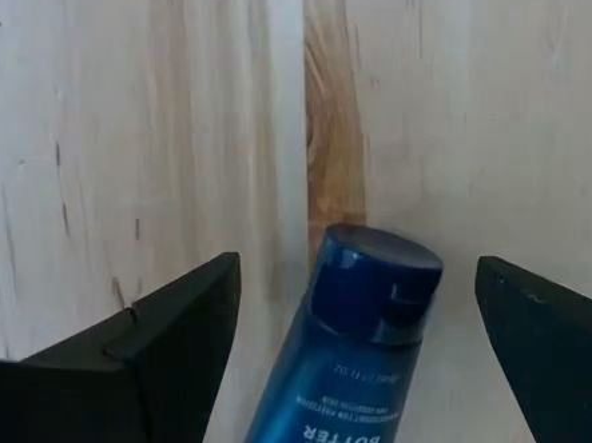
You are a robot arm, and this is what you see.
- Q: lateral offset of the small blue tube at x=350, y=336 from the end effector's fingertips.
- 0.3 centimetres left.
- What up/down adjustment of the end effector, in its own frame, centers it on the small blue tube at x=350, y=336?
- 0.7 centimetres down.
